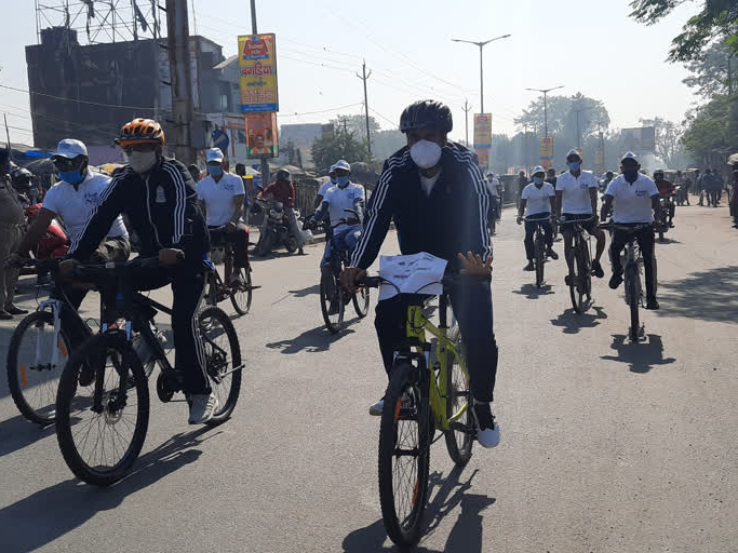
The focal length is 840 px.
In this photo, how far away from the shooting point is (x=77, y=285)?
5.60 m

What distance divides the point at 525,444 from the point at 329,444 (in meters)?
1.21

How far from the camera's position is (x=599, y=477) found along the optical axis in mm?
4526

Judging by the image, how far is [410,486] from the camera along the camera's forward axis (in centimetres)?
372

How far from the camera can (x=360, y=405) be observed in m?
6.20

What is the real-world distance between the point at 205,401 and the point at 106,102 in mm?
56340

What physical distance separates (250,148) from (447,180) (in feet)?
80.1

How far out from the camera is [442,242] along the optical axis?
432 centimetres

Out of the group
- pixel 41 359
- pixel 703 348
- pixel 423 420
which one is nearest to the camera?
pixel 423 420

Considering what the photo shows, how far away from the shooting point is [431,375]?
3926 mm

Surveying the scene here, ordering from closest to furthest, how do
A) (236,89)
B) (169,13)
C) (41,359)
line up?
1. (41,359)
2. (169,13)
3. (236,89)

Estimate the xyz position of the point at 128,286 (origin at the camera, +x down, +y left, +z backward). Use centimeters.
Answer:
(6, 140, -492)

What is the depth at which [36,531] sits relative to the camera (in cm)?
394

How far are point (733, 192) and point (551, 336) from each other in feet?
71.5

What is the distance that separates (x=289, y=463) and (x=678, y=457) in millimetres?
2242

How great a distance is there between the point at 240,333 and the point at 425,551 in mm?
6052

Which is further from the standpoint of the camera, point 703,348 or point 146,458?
point 703,348

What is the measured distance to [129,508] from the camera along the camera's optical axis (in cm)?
425

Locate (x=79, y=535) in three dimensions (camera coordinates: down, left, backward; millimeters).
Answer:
(1193, 1334, -3894)

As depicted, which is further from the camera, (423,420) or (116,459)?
(116,459)

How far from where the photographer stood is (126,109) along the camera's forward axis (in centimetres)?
5718

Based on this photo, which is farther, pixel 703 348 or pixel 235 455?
pixel 703 348

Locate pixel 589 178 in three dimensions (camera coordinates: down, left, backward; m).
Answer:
(-1.32, -2.97, -11.35)
